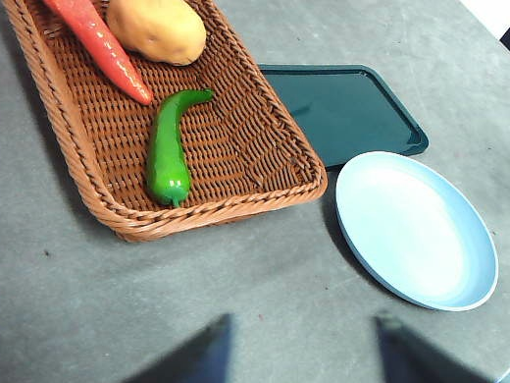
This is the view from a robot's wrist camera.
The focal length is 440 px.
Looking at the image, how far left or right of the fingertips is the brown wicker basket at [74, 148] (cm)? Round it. left by 15 cm
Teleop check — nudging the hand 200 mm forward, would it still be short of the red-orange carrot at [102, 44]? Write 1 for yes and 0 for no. 1
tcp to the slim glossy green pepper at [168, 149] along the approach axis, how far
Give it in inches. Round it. 9 in
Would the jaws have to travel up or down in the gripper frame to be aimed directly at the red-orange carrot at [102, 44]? up
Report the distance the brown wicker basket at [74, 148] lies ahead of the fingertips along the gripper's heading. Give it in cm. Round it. 18 cm
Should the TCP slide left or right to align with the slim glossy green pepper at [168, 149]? left
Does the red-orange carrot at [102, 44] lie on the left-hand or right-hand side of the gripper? left
